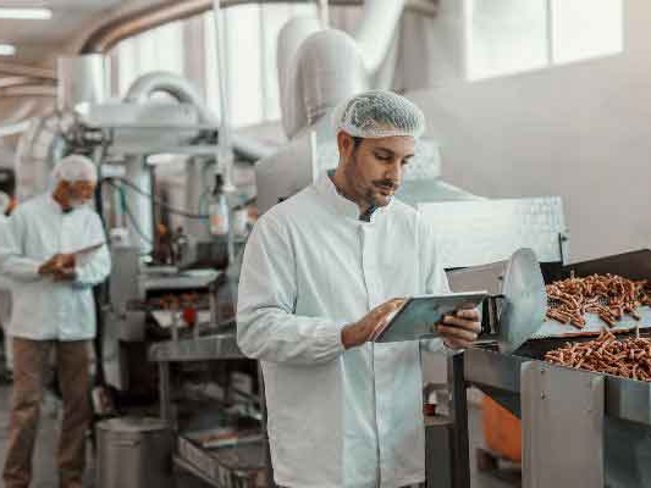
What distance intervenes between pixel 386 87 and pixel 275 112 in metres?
2.69

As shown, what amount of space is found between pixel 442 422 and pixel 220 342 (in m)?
1.36

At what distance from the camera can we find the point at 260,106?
31.0 ft

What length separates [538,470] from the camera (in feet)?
7.16

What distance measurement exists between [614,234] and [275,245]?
2959mm

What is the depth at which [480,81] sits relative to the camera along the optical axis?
18.1ft

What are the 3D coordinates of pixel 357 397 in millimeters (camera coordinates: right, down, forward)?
(71, 341, 2038)

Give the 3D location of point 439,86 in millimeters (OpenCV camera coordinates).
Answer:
(747, -1040, 6004)

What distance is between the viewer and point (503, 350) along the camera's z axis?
2205 mm

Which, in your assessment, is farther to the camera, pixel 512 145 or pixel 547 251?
pixel 512 145

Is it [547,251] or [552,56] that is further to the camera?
[552,56]

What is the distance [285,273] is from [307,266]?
53mm

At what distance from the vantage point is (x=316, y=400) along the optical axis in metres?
2.03

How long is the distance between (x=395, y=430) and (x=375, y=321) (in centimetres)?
36

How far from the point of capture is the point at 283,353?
6.44 feet

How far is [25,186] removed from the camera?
7.51m

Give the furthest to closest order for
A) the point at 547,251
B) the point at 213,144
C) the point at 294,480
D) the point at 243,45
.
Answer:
the point at 243,45 > the point at 213,144 > the point at 547,251 > the point at 294,480

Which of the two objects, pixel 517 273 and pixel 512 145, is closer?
pixel 517 273

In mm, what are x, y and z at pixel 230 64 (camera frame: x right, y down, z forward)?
(-973, -1842, 9399)

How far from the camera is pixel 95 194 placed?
566 centimetres

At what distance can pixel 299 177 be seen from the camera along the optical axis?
3.63 metres

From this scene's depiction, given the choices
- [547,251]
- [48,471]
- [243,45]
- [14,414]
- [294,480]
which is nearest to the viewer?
[294,480]

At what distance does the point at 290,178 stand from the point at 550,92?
1921mm
